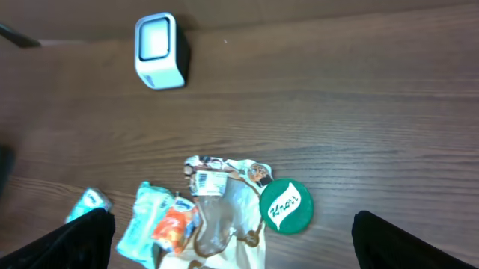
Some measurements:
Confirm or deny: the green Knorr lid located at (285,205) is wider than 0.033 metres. Yes.
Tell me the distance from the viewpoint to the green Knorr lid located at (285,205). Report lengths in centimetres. Roughly 29.0 centimetres.
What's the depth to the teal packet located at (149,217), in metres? Roughly 0.404 metres.
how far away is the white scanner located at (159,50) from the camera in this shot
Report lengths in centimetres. Roughly 45.9 centimetres.
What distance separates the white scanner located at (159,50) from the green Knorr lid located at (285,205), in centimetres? Roughly 36.1 centimetres.
